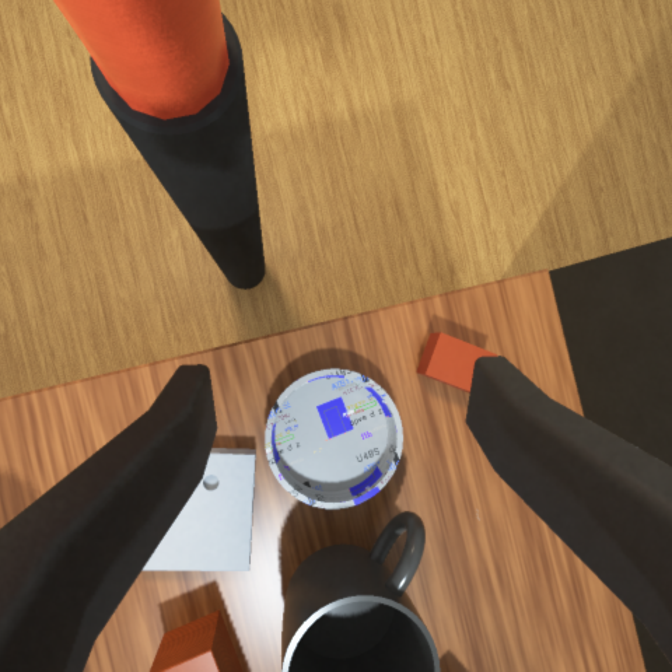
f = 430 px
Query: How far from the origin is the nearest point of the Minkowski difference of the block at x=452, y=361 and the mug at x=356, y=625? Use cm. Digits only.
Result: 7.9
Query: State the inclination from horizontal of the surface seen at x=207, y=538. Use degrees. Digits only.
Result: 0
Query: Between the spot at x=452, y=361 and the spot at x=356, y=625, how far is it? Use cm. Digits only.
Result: 17.7
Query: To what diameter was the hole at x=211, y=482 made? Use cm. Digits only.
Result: 1.0
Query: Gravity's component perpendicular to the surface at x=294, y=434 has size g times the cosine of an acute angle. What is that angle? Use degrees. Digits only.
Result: 0
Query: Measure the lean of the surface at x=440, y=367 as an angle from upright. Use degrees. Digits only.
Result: 90
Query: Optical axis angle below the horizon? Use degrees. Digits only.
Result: 82
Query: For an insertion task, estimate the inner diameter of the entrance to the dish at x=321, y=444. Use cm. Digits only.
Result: 7.6
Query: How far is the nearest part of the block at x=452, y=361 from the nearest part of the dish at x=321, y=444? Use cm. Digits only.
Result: 2.6
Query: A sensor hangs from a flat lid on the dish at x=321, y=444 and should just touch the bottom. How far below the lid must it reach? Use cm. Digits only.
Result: 1.4
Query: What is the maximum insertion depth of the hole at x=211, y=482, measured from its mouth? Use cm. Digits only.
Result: 0.4
